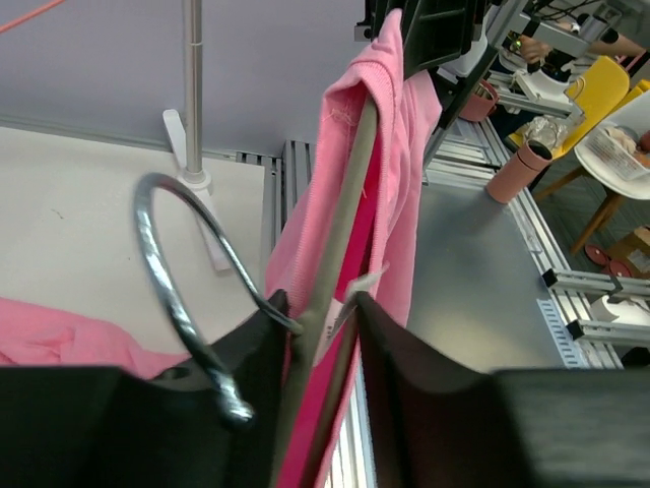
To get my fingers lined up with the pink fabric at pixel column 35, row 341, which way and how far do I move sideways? 0.302 metres left
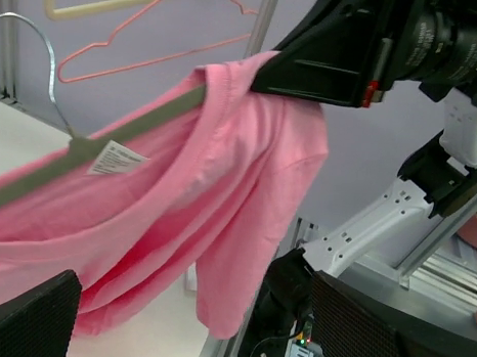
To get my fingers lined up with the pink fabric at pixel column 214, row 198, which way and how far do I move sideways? 0.013 metres right
